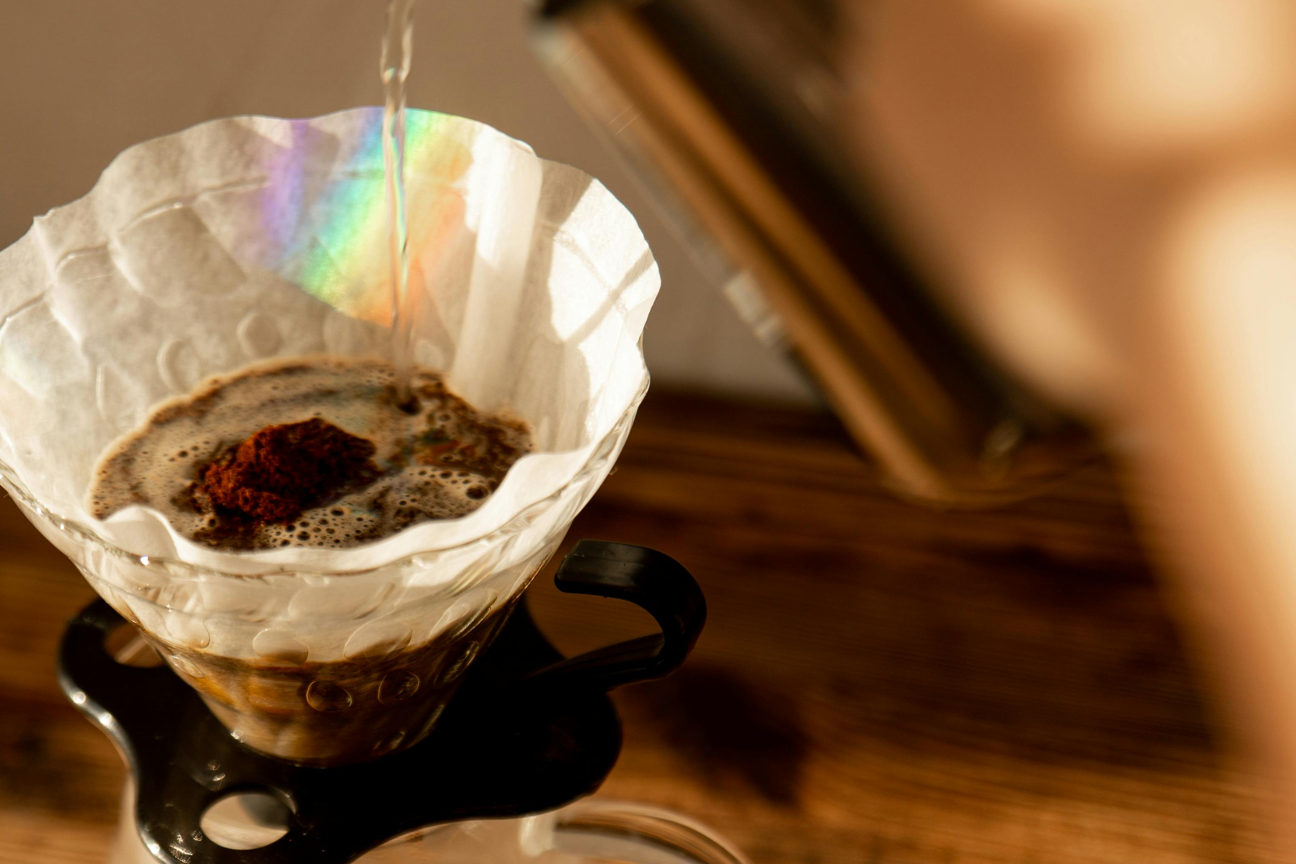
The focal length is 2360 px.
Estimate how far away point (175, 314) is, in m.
0.474
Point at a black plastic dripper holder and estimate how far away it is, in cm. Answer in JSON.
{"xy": [376, 800], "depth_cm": 43.6}
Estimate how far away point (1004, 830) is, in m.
0.576
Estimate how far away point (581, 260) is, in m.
0.446
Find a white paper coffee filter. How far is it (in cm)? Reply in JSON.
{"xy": [311, 291], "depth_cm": 48.0}
